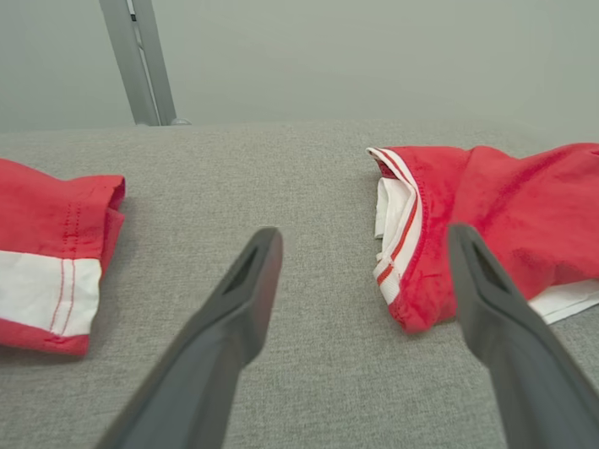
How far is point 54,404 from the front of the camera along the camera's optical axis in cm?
20.0

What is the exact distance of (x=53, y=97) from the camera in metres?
0.75

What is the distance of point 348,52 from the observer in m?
0.71

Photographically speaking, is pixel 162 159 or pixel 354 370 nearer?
pixel 354 370

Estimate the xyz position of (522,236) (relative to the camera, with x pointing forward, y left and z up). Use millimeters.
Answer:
(231, -130, -8)

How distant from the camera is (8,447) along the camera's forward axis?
188 millimetres

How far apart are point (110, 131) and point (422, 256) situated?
0.36 metres

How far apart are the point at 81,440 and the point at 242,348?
14.6cm

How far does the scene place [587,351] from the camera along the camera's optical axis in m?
0.20

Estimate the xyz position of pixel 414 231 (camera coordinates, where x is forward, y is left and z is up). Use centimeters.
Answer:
(24.6, -6.9, -0.5)

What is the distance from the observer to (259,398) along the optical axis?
197mm

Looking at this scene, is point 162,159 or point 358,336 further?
point 162,159

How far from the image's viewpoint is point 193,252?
10.71 inches

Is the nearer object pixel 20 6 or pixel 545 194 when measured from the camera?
pixel 545 194

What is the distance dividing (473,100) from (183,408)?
825 millimetres

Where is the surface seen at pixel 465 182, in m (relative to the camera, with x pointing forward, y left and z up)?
(0.262, -0.108, 0.027)

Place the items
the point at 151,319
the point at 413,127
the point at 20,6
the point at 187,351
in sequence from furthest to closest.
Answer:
the point at 20,6 → the point at 413,127 → the point at 151,319 → the point at 187,351

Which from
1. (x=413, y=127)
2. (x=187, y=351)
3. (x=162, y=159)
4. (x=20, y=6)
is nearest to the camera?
(x=187, y=351)

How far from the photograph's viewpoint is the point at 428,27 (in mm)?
684

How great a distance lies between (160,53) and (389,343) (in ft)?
2.20

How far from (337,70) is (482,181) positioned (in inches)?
21.16

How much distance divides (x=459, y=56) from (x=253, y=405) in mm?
715

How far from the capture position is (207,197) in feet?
1.06
